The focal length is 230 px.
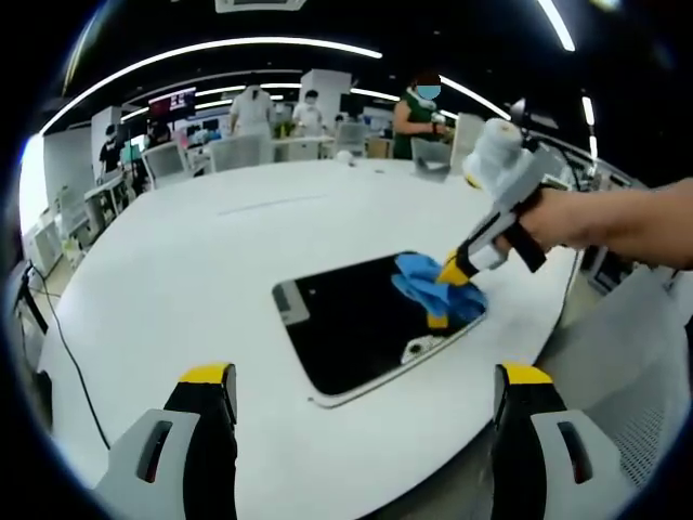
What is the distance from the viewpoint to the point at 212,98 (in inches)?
139.89

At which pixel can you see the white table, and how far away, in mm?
[195,271], 283 mm

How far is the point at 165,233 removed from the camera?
0.38 meters

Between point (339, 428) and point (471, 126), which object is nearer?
point (339, 428)

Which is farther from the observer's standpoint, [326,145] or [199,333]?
[326,145]

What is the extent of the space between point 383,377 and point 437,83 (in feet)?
6.32

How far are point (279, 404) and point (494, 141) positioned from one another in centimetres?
28.9

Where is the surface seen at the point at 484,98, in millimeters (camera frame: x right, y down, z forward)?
(2935, -3885, 3739)

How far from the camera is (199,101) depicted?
11.265 ft

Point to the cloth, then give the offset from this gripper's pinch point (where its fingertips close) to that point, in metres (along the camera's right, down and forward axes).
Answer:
(428, 286), offset (0.088, -0.023, 0.151)

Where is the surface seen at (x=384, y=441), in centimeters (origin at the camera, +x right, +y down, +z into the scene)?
(2.0, 13.5, 13.7)

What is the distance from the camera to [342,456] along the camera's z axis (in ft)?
0.41

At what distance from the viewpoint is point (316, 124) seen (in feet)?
10.73

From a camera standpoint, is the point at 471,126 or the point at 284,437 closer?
the point at 284,437

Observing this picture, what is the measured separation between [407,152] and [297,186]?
1.23 metres

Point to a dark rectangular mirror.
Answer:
(357, 320)

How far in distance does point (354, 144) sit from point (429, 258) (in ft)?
11.07

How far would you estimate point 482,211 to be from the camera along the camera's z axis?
0.65m

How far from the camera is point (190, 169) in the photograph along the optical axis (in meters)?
1.49

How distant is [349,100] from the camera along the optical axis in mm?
3667
